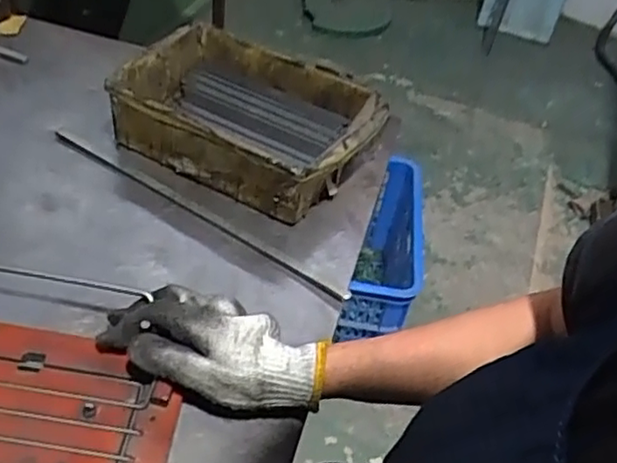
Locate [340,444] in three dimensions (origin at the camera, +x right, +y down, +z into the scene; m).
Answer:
(0.060, 0.400, 1.225)

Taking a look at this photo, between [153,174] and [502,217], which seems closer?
[153,174]

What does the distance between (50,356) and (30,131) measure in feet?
0.959

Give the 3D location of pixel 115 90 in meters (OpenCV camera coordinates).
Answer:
(-0.191, -0.140, 0.644)

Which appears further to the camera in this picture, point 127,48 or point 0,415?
point 127,48

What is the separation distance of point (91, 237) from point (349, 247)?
0.245 metres

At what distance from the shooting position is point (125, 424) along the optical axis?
46.6cm

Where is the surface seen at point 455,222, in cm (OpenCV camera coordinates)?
(38.6, -2.4, 170.7)

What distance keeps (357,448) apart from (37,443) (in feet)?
2.865

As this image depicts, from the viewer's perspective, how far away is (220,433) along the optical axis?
0.488 metres

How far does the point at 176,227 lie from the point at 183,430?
0.206 metres

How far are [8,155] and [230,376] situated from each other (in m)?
0.368

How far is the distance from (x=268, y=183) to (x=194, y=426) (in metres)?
0.234

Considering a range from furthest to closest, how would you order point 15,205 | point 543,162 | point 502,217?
point 543,162 > point 502,217 > point 15,205

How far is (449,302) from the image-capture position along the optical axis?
59.86 inches

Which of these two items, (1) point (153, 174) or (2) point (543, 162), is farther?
(2) point (543, 162)

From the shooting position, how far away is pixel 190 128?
61.6 centimetres

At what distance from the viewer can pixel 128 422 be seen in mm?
467

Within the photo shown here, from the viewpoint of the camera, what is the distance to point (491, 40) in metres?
2.282

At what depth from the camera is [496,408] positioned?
11.78 inches

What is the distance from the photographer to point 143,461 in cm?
45.4

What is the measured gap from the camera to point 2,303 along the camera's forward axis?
0.545 meters

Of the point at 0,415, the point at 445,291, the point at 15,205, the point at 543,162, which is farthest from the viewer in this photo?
the point at 543,162
